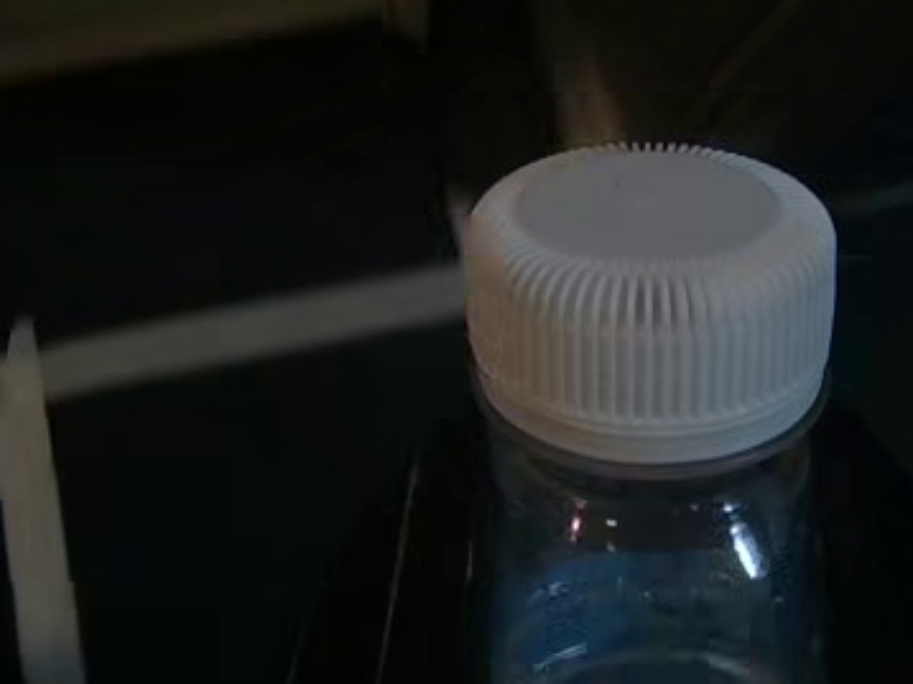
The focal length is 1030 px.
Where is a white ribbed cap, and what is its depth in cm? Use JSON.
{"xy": [651, 284], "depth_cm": 7.0}
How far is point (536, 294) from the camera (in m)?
0.072
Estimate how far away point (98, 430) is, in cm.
55.3
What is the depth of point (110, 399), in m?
0.558
